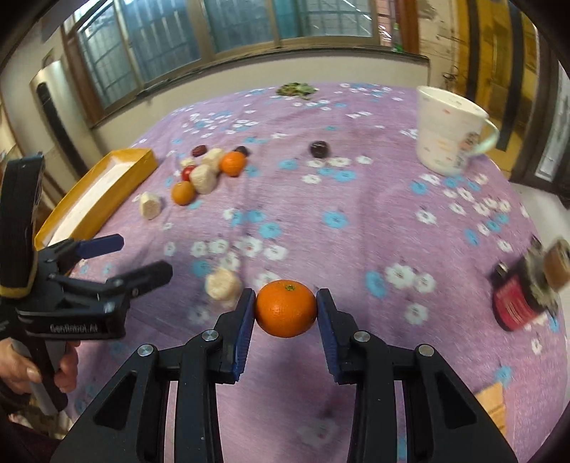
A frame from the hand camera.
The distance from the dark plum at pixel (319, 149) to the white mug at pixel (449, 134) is 6.8 inches.
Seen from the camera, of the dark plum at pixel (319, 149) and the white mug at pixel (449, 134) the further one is the dark plum.
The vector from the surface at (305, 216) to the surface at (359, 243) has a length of 2.4 inches.
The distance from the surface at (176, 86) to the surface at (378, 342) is 65.7 inches.
